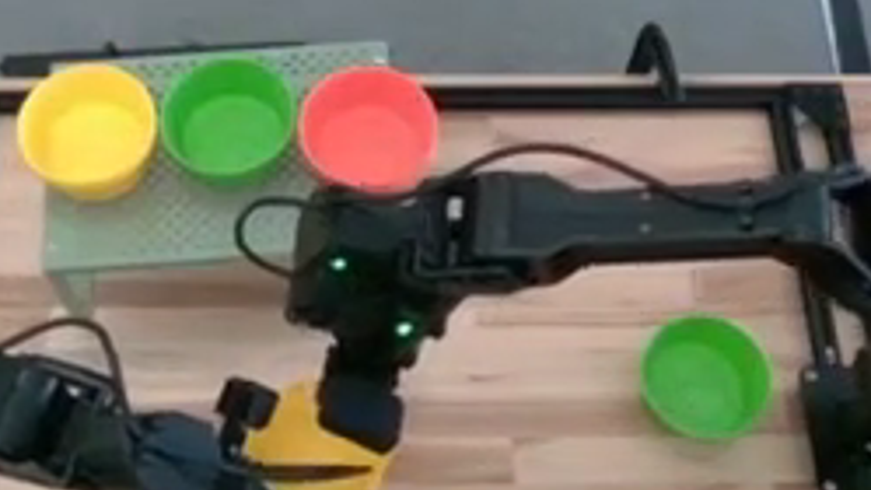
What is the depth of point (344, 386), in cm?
79.9
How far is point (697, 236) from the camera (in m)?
0.688
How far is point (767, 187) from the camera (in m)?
0.687
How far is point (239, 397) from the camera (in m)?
0.847
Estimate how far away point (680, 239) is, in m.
0.693
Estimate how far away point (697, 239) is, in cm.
69.1
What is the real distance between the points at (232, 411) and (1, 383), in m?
0.183
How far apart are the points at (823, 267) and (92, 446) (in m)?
0.477
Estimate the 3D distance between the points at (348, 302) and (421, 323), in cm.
5.6
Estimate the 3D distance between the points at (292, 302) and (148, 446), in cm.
15.8
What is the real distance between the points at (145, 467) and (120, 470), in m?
0.021
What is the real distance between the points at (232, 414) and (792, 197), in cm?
42.5
